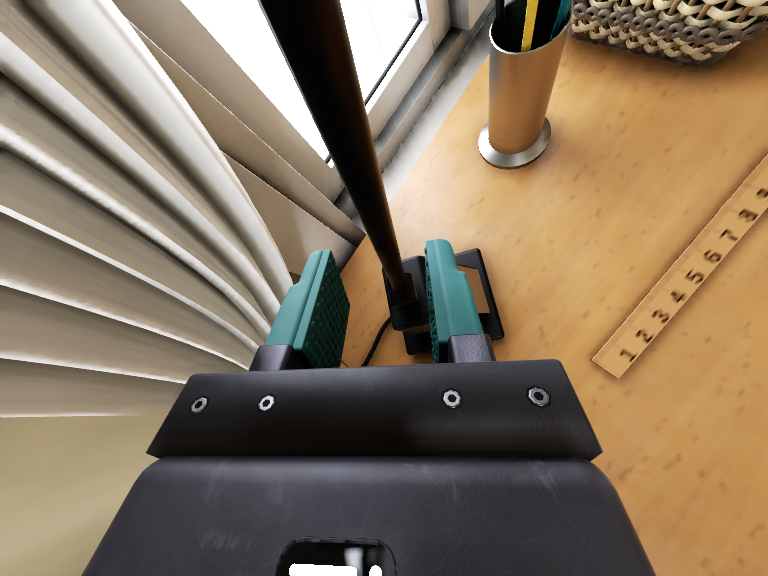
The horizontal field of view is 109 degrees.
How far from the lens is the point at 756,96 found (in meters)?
0.282

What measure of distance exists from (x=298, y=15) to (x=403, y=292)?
0.196 metres

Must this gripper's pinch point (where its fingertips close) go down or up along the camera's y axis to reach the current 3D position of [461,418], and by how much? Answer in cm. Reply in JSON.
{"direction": "down", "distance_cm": 3.2}

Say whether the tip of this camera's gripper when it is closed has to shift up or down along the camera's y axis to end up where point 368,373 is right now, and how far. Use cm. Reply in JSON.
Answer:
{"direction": "down", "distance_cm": 2.6}

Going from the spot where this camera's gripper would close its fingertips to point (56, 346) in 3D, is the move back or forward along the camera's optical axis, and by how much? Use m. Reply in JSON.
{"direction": "forward", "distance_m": 0.019}

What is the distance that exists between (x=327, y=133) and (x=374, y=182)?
0.023 meters

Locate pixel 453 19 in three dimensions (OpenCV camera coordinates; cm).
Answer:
(11.2, -43.1, 43.7)

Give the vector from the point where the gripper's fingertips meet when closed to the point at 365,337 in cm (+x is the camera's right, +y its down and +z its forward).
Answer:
(-2.6, 7.5, 25.2)

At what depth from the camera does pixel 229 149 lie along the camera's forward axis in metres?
0.232

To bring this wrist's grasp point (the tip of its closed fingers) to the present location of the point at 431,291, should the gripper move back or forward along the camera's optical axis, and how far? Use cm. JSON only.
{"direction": "back", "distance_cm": 3.5}

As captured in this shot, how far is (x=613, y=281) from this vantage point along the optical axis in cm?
29.6

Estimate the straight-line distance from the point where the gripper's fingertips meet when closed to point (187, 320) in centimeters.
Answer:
18.4

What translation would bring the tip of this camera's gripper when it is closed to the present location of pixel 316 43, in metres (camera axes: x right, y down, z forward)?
(-0.011, -0.034, -0.087)

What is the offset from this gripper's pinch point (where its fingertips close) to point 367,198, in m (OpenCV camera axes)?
(-0.005, -0.023, -0.044)

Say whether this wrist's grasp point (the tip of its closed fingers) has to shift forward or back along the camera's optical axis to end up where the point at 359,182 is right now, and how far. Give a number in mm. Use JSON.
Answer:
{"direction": "back", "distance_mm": 52}

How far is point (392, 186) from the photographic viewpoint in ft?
1.567

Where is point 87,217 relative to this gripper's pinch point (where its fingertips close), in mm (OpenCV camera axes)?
(-156, -32, 12)

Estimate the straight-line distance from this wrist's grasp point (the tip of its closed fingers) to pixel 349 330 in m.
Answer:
0.275

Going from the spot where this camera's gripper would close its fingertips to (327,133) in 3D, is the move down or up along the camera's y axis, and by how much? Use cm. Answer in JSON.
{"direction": "up", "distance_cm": 3.0}
